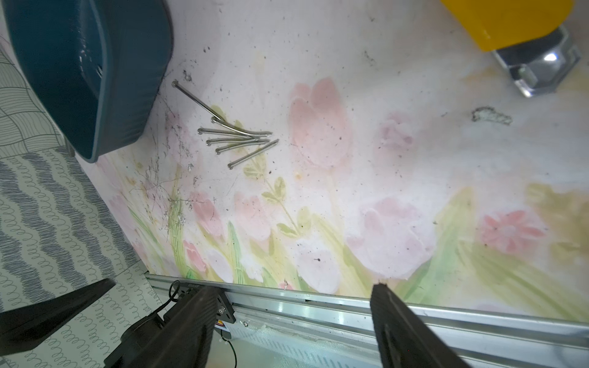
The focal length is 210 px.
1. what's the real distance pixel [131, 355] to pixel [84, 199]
436 mm
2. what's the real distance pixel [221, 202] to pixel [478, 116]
261 mm
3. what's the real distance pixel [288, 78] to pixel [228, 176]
133 mm
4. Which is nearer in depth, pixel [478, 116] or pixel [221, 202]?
Pixel [478, 116]
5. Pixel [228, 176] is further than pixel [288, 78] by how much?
84 mm
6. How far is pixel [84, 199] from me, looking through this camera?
556 mm
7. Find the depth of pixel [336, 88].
148 mm
